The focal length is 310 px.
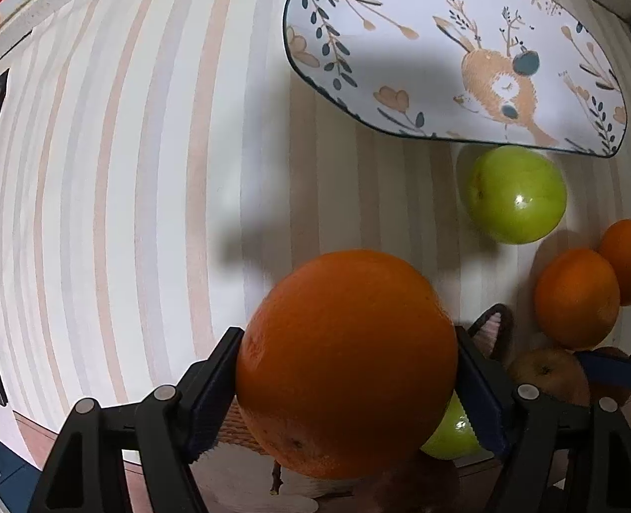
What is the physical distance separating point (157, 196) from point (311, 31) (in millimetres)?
132

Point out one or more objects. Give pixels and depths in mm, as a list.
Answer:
- brown fruit (412,497): 116 mm
- deer-print plate (452,49): 150 mm
- green apple (517,193): 114 mm

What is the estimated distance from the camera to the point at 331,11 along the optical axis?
146 mm

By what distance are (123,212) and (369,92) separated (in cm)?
16.4

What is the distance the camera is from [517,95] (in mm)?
149

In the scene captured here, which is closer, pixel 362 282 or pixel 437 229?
pixel 362 282

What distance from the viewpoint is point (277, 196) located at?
162mm

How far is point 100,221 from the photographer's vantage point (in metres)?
0.166

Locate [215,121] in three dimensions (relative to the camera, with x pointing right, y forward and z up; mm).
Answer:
(-61, 162, 79)

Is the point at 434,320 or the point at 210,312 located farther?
the point at 210,312

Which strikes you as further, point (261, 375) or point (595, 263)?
point (595, 263)

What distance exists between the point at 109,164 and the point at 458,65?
0.237m

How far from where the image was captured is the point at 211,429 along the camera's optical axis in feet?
0.246

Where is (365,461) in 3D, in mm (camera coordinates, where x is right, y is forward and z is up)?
(13, 76, -62)

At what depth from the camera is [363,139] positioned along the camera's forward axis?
0.160 metres

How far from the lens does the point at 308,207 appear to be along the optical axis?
0.531 ft

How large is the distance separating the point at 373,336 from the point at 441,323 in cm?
2.4

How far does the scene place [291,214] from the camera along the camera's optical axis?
16.2cm
